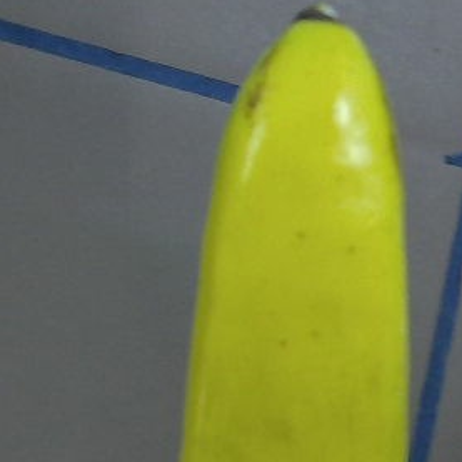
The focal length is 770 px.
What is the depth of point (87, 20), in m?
0.38
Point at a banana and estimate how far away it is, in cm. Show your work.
Pixel: (294, 434)
Edge pixels: (188, 370), (408, 386)
Apparent span = sqrt((408 - 188)^2 + (386 - 370)^2) = 221 px
Physical span ≈ 3.2 cm
Distance from the camera = focal length * physical span / apparent span = 770 * 3.2 / 221 = 11.1 cm
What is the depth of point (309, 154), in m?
0.11
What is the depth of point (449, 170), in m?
0.40
